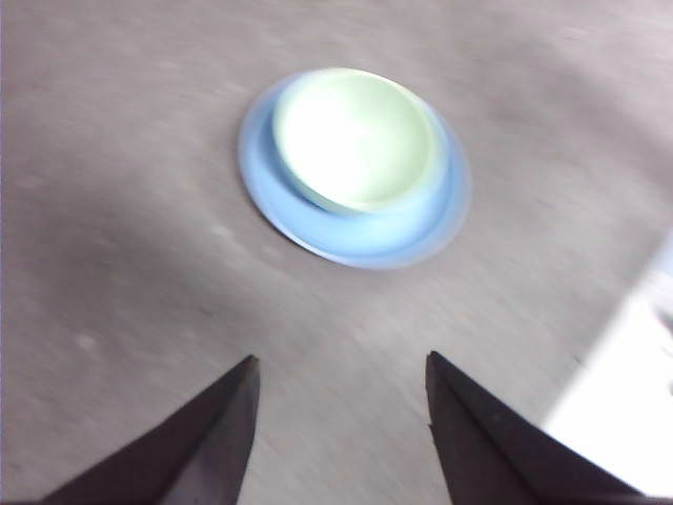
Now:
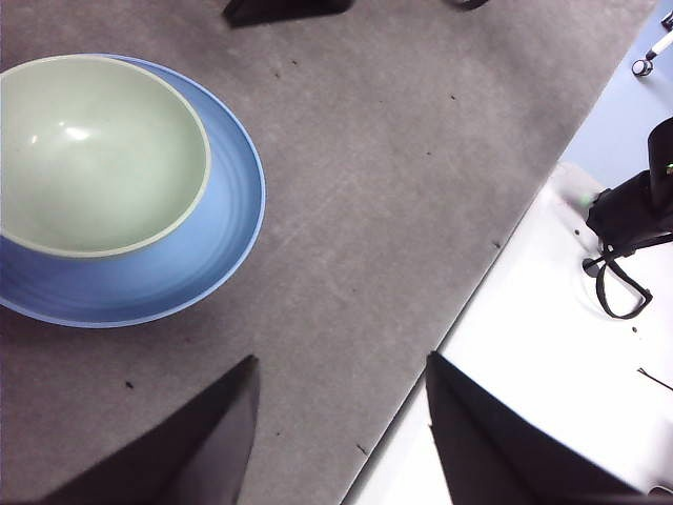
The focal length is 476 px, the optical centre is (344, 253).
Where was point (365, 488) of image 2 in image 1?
out of view
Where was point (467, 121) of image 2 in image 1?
[555, 227]
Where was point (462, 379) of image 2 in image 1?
on the gripper
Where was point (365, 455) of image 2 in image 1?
out of view
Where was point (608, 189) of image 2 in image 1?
out of view
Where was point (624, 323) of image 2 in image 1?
out of view
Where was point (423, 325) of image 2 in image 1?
hidden
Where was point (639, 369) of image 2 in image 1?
out of view
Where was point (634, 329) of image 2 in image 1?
out of view
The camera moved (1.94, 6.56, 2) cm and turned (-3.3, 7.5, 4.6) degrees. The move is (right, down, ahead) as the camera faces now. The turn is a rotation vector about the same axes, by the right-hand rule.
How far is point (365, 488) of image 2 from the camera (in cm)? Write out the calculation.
Match in image 1: out of view, so can't triangulate
Depth by eye ≈ 32.6 cm
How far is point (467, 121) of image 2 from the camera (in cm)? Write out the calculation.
Match in image 1: (555, 227)
Lens distortion: small
With the camera's turn undone = (555, 227) rotated by (3.3, -7.5, -4.6) degrees = (481, 187)
Shift in y = 187 - 121 = 66 px
Pixels from centre = 187 - 253 = -66 px
Depth = (focal length * move down - pixels from centre * move ahead) / shift = (476 * 6.56 - (-66) * 2) / 66 = (3122.56 - (-132)) / 66 = 3254.56 / 66 = 49.3 cm
